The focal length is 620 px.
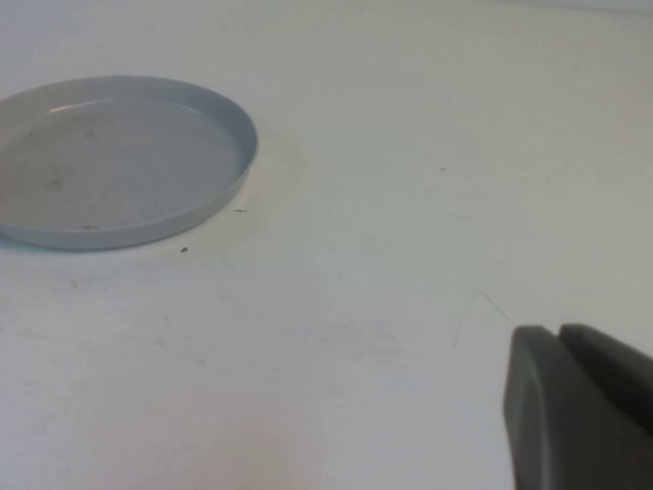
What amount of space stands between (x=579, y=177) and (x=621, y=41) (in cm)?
26.8

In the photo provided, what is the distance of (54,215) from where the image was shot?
36.0cm

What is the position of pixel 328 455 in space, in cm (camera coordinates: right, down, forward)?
(0.1, 8.0, 25.3)

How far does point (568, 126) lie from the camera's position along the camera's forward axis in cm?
46.9

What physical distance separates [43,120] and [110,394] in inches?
9.71

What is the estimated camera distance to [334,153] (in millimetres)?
427

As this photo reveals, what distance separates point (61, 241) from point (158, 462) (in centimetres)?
14.4

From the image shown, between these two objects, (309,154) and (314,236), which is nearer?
(314,236)

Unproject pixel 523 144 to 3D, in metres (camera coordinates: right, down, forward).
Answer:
(0.143, -0.082, 0.446)

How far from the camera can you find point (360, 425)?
0.867 ft

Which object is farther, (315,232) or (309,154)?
(309,154)

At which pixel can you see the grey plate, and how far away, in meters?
[113,164], 0.401 meters

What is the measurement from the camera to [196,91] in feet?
1.49

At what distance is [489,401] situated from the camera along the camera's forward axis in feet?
0.91

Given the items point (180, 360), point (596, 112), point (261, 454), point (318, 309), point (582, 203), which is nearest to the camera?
point (261, 454)

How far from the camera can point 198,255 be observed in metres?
0.34

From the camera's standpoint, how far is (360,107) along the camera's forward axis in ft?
1.57

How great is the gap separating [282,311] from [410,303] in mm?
67
